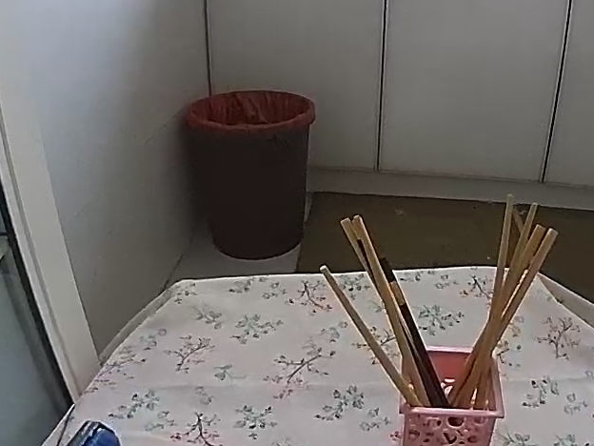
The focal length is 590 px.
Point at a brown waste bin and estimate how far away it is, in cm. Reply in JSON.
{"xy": [246, 138], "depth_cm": 104.9}
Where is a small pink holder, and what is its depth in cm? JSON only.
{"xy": [446, 443], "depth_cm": 43.8}
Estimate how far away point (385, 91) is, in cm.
128.4
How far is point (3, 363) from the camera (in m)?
0.444
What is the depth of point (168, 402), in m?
0.542
